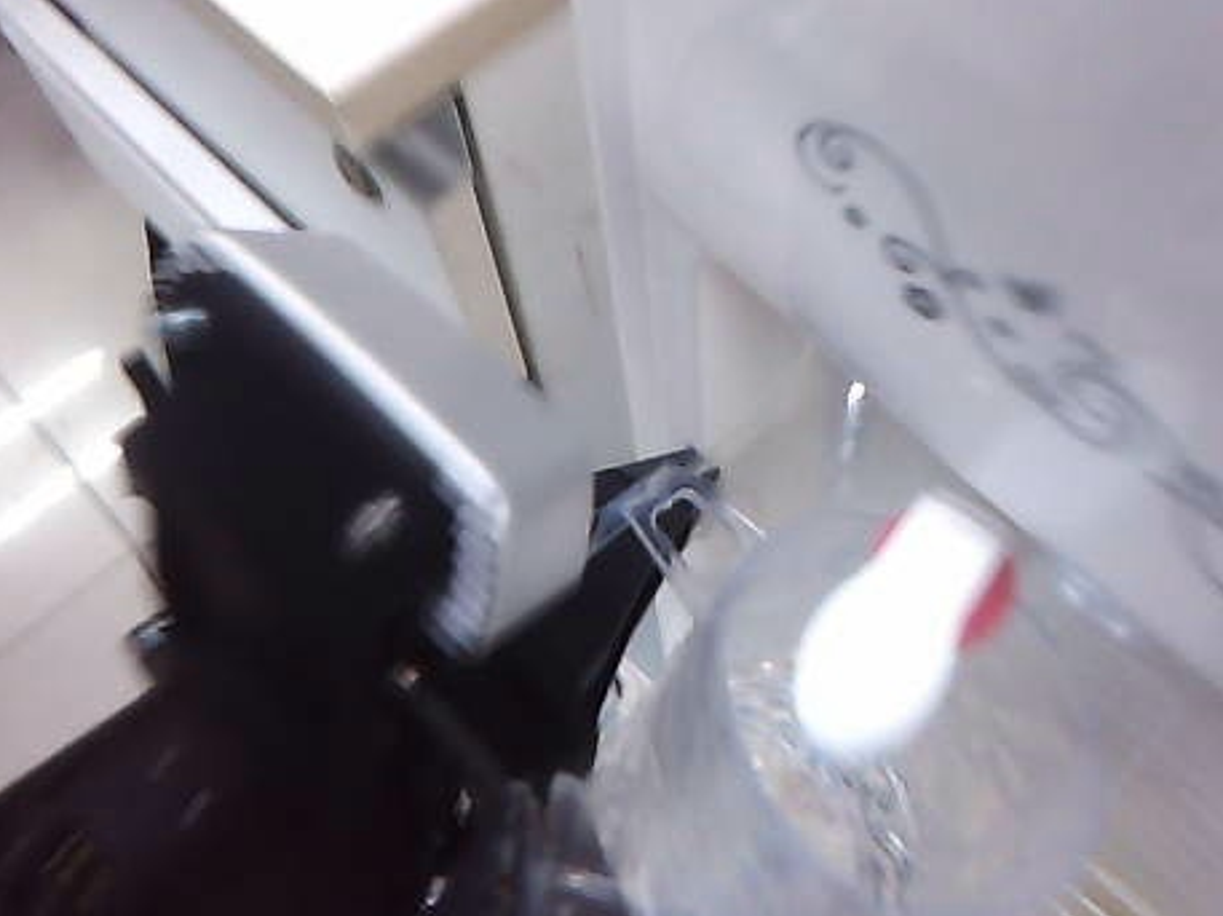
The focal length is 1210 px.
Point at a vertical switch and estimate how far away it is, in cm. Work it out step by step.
Location: (897, 625)
Edges: (836, 590), (951, 673)
Apparent span = sqrt((951 - 836)**2 + (673 - 590)**2) = 142 px
True span ~ 2.1 cm
Depth = focal length * true span / apparent span = 1210 * 2.1 / 142 = 17.9 cm
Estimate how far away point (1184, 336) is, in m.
0.134
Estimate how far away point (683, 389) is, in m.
0.264
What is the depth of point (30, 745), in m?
1.060
